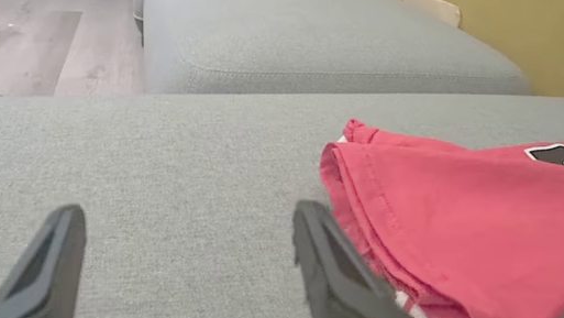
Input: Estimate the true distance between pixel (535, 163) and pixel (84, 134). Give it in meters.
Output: around 0.309 m
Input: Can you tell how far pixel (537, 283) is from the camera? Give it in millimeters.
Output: around 260 mm
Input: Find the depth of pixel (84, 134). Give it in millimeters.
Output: around 402 mm
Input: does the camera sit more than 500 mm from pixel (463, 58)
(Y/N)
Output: Y
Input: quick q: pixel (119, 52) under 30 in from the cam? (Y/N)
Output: N
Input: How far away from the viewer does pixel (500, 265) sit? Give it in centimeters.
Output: around 27.2 cm
